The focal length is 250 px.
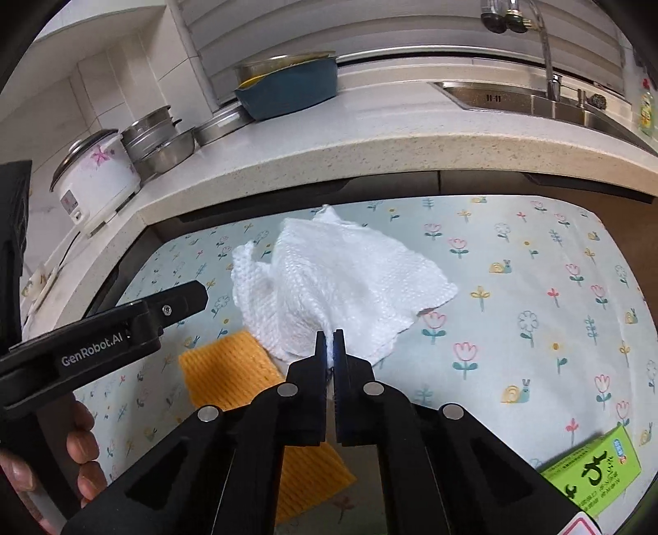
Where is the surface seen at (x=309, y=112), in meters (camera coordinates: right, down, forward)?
(-0.043, -0.333, 0.441)

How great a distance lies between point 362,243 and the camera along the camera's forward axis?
0.660 ft

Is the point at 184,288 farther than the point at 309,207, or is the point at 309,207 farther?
the point at 309,207

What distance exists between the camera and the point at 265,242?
0.276 metres

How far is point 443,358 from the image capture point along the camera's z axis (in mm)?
137

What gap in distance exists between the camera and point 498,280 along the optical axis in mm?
159

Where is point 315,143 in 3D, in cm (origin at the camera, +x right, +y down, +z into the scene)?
(-1.8, -15.1, 26.2)

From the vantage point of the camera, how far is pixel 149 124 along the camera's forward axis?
0.535m

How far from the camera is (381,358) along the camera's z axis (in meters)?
0.148

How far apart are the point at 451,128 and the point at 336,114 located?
0.221 m

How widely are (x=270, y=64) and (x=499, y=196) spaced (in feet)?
1.711

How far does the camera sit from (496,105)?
0.475m

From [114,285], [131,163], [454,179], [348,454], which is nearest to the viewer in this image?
[348,454]

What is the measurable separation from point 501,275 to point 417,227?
0.295ft

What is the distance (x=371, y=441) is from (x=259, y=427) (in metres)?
0.033

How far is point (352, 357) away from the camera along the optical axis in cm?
9.8

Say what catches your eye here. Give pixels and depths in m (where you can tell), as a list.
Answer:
- crumpled white paper towel (341, 280)
- green box (592, 473)
- sink (535, 103)
- orange foam net sleeve (230, 371)
- flowered tablecloth (535, 288): 0.142 m

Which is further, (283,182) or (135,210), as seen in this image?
(135,210)
